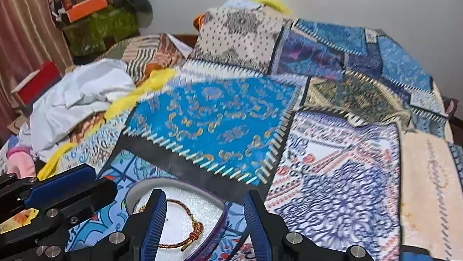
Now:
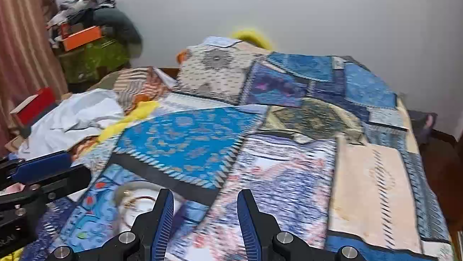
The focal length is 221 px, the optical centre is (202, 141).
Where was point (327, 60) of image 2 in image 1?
[359, 32]
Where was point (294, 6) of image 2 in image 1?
out of view
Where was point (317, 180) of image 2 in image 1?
[386, 178]
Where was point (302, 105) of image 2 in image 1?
[344, 79]
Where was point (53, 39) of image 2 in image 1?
[56, 11]
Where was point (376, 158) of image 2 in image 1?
[430, 149]
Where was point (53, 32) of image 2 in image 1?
[56, 5]
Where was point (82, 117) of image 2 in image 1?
[87, 90]
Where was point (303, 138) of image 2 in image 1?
[356, 120]
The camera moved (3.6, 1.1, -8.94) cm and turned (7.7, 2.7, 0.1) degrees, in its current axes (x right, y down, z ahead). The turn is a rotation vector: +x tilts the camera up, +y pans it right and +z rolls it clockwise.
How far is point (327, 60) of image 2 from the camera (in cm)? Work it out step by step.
Match in image 1: (359, 32)
Lens distortion: too large to triangulate
Depth ≈ 71.7 cm
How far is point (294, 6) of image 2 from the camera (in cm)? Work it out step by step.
Match in image 1: out of view, so can't triangulate
Depth ≈ 112.5 cm
